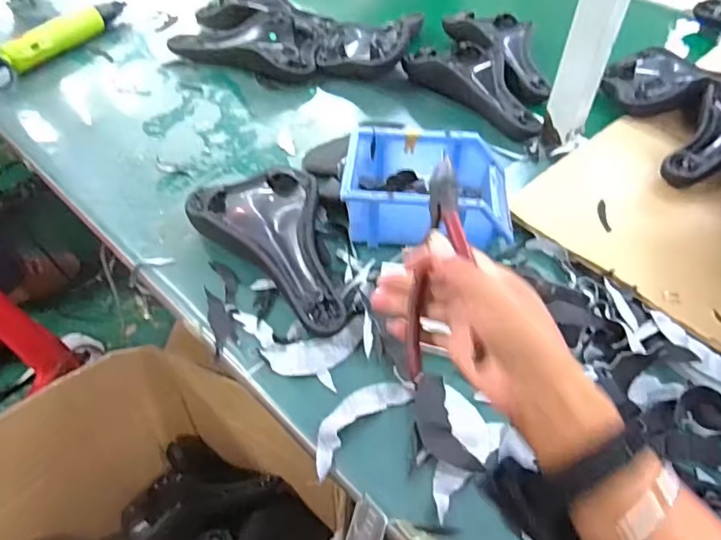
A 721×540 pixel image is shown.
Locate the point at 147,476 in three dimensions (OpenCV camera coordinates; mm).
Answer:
(-352, 340, 899)

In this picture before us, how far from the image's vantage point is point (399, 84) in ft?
2.666

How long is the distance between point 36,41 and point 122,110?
20.8cm

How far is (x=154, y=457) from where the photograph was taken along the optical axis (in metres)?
0.896

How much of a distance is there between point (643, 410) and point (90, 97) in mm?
810

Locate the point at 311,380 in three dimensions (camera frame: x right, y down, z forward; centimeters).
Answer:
(-4.5, 10.0, 49.5)

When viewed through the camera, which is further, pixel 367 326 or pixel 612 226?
pixel 612 226

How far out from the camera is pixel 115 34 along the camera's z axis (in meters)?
0.929

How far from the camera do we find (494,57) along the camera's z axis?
80.3 cm

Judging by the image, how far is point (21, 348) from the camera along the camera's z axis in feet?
3.393

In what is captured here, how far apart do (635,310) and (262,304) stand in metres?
0.364

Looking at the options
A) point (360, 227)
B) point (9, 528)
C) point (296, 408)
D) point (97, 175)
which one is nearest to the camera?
point (296, 408)

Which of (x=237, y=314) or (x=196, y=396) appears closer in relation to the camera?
(x=237, y=314)

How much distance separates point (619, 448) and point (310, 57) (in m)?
0.706

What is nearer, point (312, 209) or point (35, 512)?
point (312, 209)

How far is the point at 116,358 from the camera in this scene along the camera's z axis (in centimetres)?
73.2

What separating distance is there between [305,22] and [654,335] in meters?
0.694

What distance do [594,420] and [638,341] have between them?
0.850ft

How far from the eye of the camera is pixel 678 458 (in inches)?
17.51

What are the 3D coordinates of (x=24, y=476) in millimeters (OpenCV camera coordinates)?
(-466, 287, 755)

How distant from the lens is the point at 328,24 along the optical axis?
889 millimetres

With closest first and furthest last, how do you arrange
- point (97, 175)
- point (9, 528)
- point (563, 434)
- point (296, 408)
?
point (563, 434) < point (296, 408) < point (97, 175) < point (9, 528)

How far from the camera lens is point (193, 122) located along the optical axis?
2.485 ft
